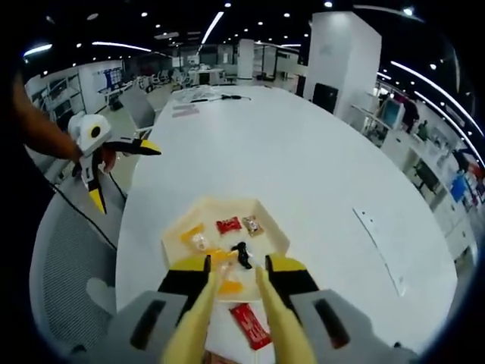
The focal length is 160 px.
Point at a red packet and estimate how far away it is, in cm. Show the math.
Location: (227, 226)
Edges: (216, 228), (239, 222)
Size in pixels = sqrt((239 - 216)^2 + (228 - 222)^2) = 24 px
Physical size ≈ 4.4 cm
Distance = focal length * physical size / size in pixels = 160 * 4.4 / 24 = 29.3 cm
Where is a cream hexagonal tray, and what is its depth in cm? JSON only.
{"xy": [276, 233], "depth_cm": 27.3}
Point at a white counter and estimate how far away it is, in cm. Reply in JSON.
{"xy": [303, 168], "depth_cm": 45.6}
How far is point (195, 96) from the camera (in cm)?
97.5
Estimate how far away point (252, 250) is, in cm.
26.7
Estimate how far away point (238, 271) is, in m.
0.238
